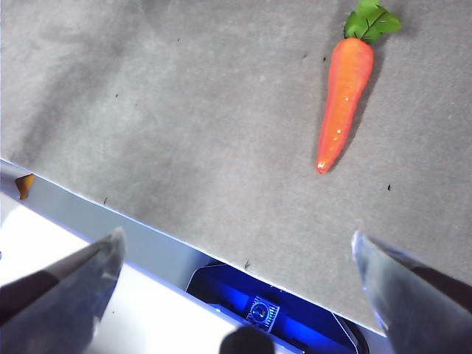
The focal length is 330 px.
[INFO] lateral and vertical TCP move to the carrot at pixel (352, 54): 11.1 centimeters right / 6.5 centimeters up
[INFO] the carrot at pixel (352, 54) ahead of fingertips along the gripper's axis: 23.8 centimeters
